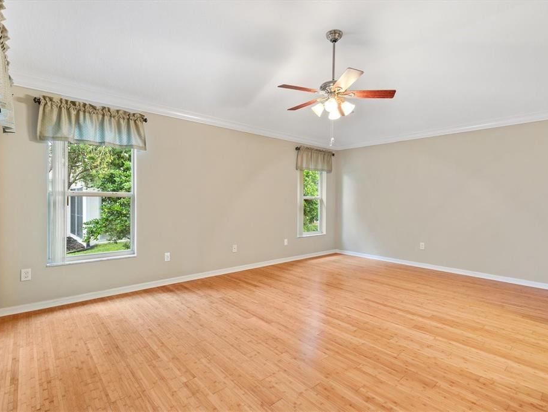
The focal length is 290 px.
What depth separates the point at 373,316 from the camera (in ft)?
9.92

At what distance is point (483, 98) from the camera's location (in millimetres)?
3638

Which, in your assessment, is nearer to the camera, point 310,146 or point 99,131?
point 99,131

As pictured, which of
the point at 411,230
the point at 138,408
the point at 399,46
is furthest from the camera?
the point at 411,230

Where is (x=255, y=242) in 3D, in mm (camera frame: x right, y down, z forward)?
(-317, 656, 5182)

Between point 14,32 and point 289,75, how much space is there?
243cm

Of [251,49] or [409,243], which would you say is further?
[409,243]

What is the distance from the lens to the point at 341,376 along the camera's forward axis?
199 cm

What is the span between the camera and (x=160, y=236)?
13.4ft

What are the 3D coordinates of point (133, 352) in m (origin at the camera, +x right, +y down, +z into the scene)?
(-1.12, 1.16, 2.33)

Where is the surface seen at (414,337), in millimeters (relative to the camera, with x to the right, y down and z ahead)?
(1270, 1187, 2542)

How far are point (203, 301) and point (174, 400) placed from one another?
1.73 m

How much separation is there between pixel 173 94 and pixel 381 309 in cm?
362

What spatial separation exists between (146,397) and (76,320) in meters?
1.65

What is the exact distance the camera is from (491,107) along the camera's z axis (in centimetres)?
389

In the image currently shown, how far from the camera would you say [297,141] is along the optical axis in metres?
5.83

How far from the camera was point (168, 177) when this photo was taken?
4151 millimetres

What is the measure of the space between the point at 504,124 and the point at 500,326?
315 cm

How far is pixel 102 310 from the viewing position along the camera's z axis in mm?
3195

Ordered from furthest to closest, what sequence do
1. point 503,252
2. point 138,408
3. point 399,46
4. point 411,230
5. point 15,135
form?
1. point 411,230
2. point 503,252
3. point 15,135
4. point 399,46
5. point 138,408

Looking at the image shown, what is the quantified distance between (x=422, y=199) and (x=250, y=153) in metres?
3.28

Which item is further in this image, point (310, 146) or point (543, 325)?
point (310, 146)

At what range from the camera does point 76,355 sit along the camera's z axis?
7.50 feet
